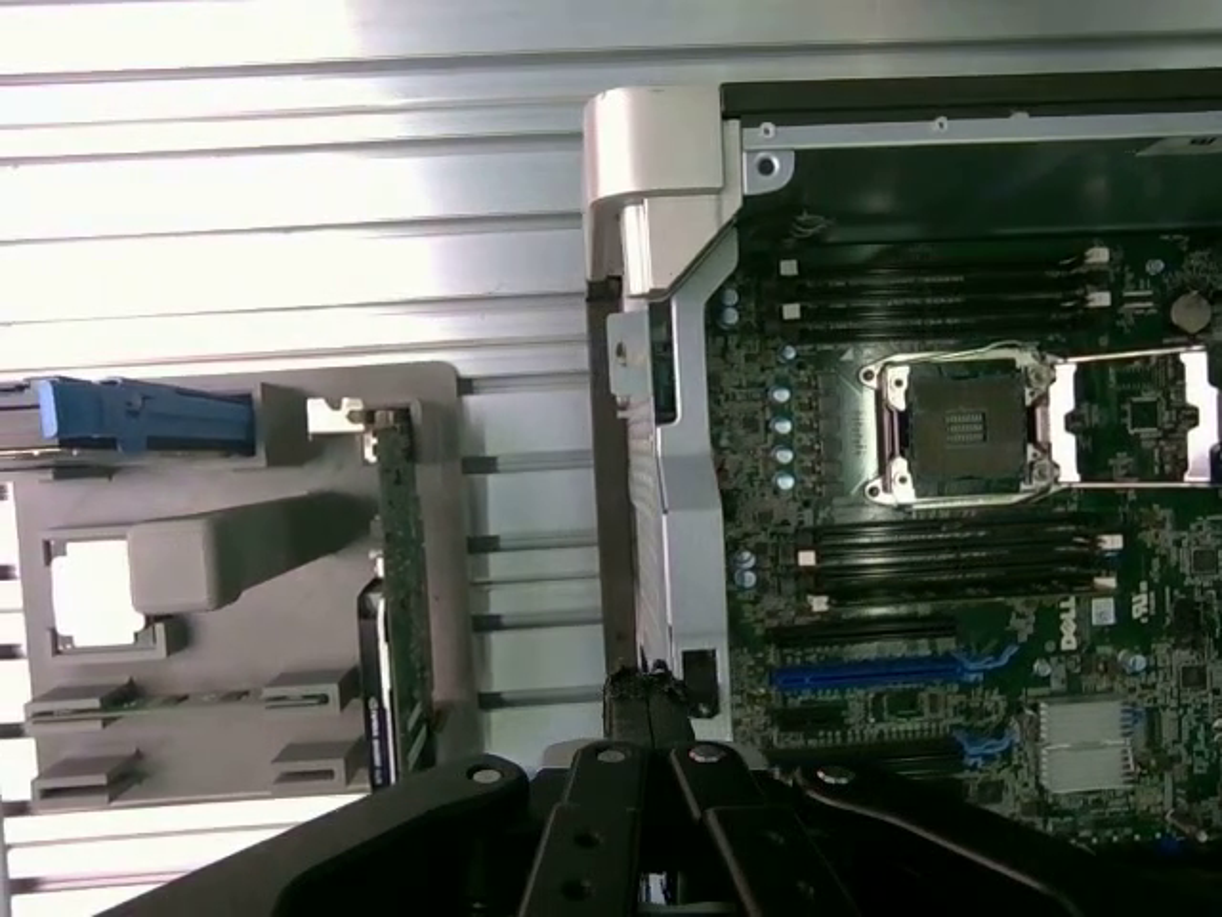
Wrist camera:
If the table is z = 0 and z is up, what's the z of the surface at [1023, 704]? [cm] 1.6
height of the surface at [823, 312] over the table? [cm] 2.1
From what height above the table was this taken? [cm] 37.8
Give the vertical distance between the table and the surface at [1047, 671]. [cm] 1.8
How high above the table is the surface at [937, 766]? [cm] 1.7
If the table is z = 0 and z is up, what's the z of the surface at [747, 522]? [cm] 1.7
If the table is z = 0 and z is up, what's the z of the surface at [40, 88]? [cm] 0.0
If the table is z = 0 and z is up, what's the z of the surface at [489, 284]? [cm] 0.0
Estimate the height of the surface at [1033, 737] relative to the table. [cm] 1.7
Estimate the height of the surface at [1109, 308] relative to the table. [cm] 1.9
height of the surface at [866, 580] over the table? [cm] 2.0
